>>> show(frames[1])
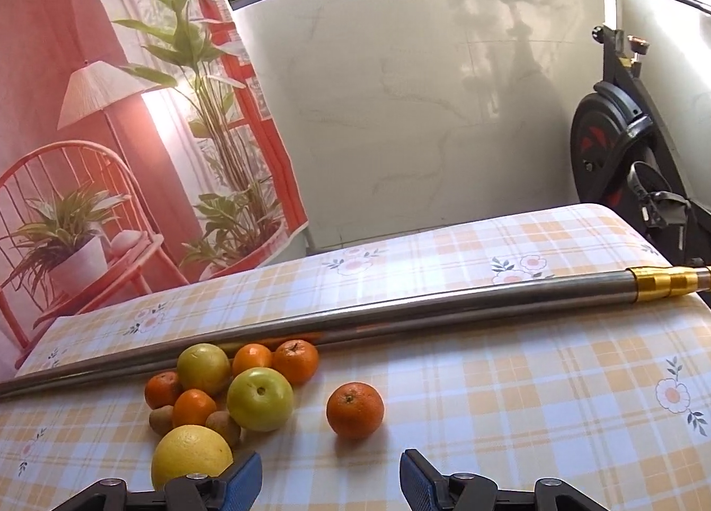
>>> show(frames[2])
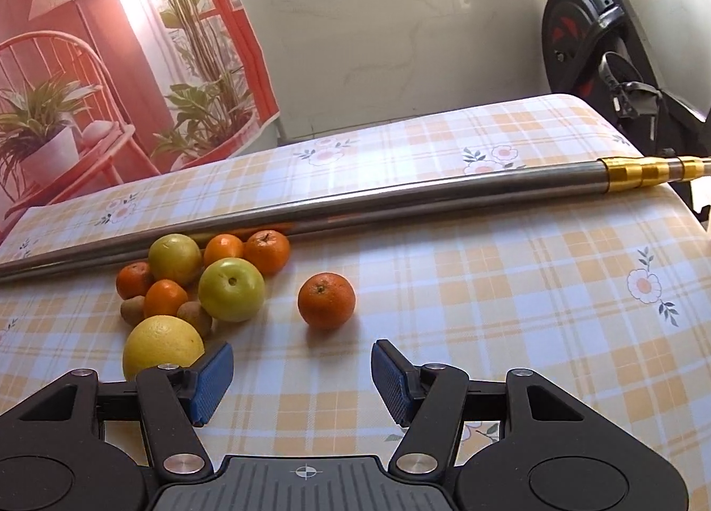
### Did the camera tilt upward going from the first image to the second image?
no

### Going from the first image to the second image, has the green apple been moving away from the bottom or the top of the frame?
the bottom

